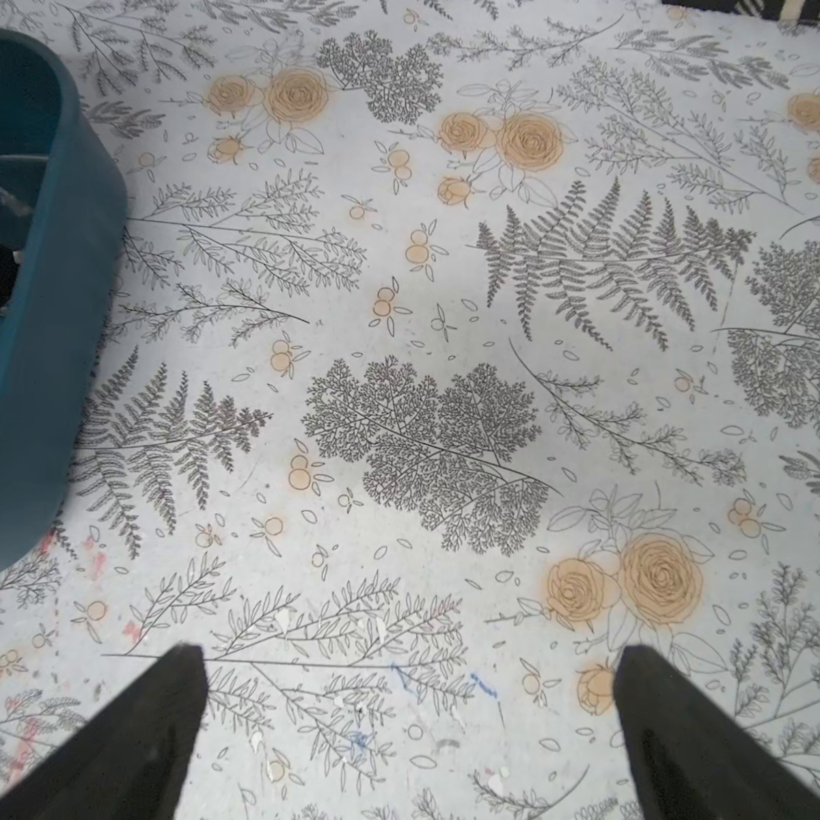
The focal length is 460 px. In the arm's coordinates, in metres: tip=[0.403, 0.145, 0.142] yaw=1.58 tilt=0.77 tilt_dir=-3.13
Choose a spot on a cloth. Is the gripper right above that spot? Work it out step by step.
Cloth: at (542, 370)
Going straight down, the gripper lands at: (413, 616)
Gap right in the image ≈ 0.068 m
Gap up in the image ≈ 0.112 m
Image right, in the arm's axes = (cos(yaw), sin(yaw)) = (cos(1.58), sin(1.58)) = (-0.009, 1.000)
Image up, in the arm's axes = (-sin(yaw), cos(yaw)) = (-1.000, -0.009)
Move = gap right * image right + gap up * image up = 0.068 * (-0.009, 1.000) + 0.112 * (-1.000, -0.009) = (-0.113, 0.067) m
Target = tip + move = (0.403, 0.145) + (-0.113, 0.067) = (0.290, 0.212) m
Length of the move = sqrt((-0.113)^2 + 0.067^2) = 0.131 m
Lined up (within 0.02 m)? 0.131 >= 0.02, so no
